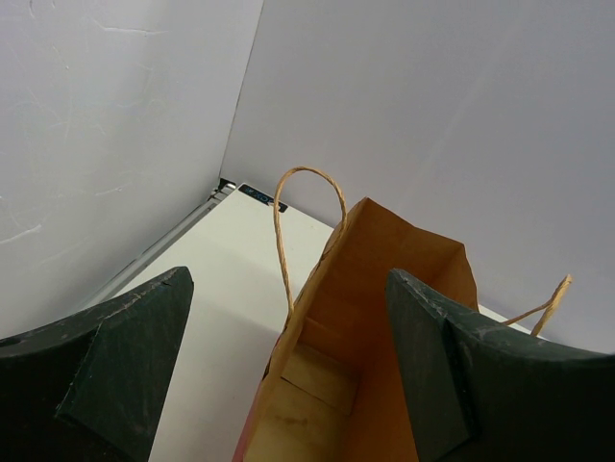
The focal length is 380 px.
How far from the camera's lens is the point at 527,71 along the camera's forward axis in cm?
57.0

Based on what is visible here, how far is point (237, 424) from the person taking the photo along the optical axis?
44.0cm

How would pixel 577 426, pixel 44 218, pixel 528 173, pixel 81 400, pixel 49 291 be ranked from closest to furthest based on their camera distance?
pixel 577 426 < pixel 81 400 < pixel 44 218 < pixel 49 291 < pixel 528 173

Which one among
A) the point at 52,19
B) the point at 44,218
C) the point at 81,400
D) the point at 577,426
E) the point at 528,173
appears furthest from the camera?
the point at 528,173

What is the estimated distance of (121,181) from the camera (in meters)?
0.479

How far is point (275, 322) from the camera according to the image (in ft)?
1.876

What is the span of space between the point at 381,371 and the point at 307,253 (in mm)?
308

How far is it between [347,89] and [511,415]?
2.183 ft

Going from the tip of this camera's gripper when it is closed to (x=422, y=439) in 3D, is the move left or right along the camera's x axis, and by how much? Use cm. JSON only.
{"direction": "right", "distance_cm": 4.0}

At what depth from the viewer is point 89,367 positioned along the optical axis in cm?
8.0

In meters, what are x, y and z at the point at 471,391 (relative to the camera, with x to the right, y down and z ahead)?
(0.034, 0.031, 0.075)

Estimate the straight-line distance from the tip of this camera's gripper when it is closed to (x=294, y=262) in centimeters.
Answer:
54.2

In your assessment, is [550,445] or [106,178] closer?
[550,445]

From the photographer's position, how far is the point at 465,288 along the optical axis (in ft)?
1.131

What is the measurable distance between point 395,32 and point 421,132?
16.9cm

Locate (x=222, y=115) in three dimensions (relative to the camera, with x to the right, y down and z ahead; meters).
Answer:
(-0.142, -0.217, 0.685)

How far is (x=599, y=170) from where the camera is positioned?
1.993ft

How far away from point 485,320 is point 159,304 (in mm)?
93

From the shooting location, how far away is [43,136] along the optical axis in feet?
1.094

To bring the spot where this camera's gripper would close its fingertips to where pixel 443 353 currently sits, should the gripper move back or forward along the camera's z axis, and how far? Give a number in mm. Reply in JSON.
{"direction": "back", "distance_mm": 61}

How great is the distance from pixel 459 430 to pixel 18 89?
365mm

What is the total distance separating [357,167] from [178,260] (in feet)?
1.230

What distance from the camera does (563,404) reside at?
0.052 m

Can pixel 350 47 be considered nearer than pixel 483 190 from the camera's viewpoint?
Yes

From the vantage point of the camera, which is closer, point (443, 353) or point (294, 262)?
point (443, 353)

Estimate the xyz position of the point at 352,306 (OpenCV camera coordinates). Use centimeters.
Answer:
(6.6, 9.1, 47.9)

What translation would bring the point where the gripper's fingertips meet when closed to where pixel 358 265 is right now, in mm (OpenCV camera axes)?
(73, 19, 290)
